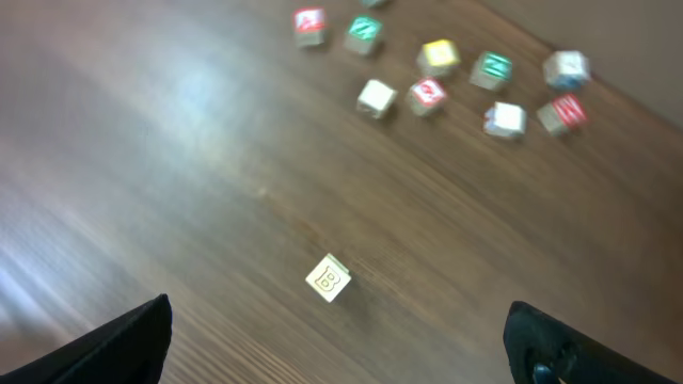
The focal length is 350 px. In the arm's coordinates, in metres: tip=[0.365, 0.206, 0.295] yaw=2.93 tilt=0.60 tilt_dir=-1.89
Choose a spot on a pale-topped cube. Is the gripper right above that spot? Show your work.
Pale-topped cube: pixel (328, 278)
Spot straight below the gripper: (318, 267)
Gap right in the picture ~ 0.012 m
Gap up in the picture ~ -0.013 m
Picture right, in the arm's axes = (cos(yaw), sin(yaw)) = (cos(2.93), sin(2.93)) = (-0.978, 0.210)
Picture up, in the arm's axes = (-sin(yaw), cos(yaw)) = (-0.210, -0.978)
Move = gap right * picture right + gap up * picture up = 0.012 * (-0.978, 0.210) + (-0.013) * (-0.210, -0.978) = (-0.009, 0.015) m
New position = tip + move = (0.365, 0.206) + (-0.009, 0.015) = (0.356, 0.221) m
Distance to move = sqrt((-0.009)**2 + 0.015**2) = 0.017 m
Lined up (within 0.02 m)? 0.017 < 0.02, so yes
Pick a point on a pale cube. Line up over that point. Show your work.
Pale cube: pixel (506, 116)
Spot straight below the gripper: (318, 267)
Gap right in the picture ~ 0.217 m
Gap up in the picture ~ 0.175 m
Picture right, in the arm's axes = (cos(yaw), sin(yaw)) = (cos(2.93), sin(2.93)) = (-0.978, 0.210)
Picture up, in the arm's axes = (-sin(yaw), cos(yaw)) = (-0.210, -0.978)
Move = gap right * picture right + gap up * picture up = 0.217 * (-0.978, 0.210) + 0.175 * (-0.210, -0.978) = (-0.249, -0.126) m
New position = tip + move = (0.365, 0.206) + (-0.249, -0.126) = (0.116, 0.080) m
Distance to move = sqrt((-0.249)**2 + (-0.126)**2) = 0.279 m
Lined up before the move (within 0.02 m)? 0.279 >= 0.02, so no
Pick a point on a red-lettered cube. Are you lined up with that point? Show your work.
Red-lettered cube: pixel (562, 117)
Spot straight below the gripper: (318, 267)
Gap right in the picture ~ 0.287 m
Gap up in the picture ~ 0.177 m
Picture right, in the arm's axes = (cos(yaw), sin(yaw)) = (cos(2.93), sin(2.93)) = (-0.978, 0.210)
Picture up, in the arm's axes = (-sin(yaw), cos(yaw)) = (-0.210, -0.978)
Move = gap right * picture right + gap up * picture up = 0.287 * (-0.978, 0.210) + 0.177 * (-0.210, -0.978) = (-0.318, -0.113) m
New position = tip + move = (0.365, 0.206) + (-0.318, -0.113) = (0.047, 0.093) m
Distance to move = sqrt((-0.318)**2 + (-0.113)**2) = 0.337 m
Lined up (within 0.02 m)? 0.337 >= 0.02, so no
